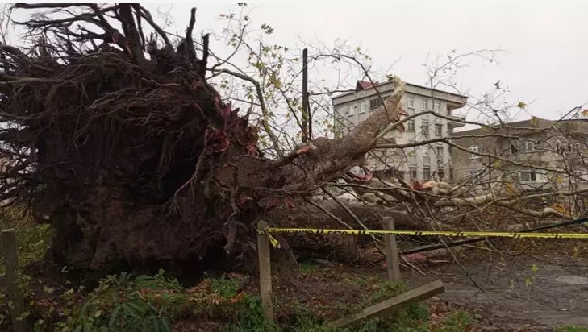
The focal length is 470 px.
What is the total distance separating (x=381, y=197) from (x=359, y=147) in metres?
2.19

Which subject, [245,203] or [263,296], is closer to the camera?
[263,296]

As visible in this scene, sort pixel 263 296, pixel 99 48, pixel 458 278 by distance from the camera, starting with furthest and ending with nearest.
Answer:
pixel 458 278 > pixel 99 48 > pixel 263 296

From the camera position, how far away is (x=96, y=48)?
5.14 m

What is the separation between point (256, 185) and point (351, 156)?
1590 mm

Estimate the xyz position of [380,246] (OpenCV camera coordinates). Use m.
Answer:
(1.35, 1.25, 7.34)

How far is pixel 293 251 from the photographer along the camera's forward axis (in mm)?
9086

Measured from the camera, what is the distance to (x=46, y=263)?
586cm

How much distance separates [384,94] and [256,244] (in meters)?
4.91

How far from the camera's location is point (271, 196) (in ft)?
17.7

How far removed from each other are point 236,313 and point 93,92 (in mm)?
2884

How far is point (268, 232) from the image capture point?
446 cm

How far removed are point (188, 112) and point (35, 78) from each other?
159 cm

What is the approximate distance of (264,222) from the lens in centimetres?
439

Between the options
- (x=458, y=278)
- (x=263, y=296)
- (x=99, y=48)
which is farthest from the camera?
(x=458, y=278)

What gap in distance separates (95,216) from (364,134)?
3608 millimetres

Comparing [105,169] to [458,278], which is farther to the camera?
[458,278]

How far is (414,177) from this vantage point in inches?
376

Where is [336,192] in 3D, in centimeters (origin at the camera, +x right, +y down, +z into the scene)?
(85, 52, 938)

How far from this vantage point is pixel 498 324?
17.5ft

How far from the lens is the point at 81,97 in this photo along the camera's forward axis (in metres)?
5.04

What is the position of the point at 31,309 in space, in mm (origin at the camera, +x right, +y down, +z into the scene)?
(-2497, 1367, 4457)

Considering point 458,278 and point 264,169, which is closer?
point 264,169
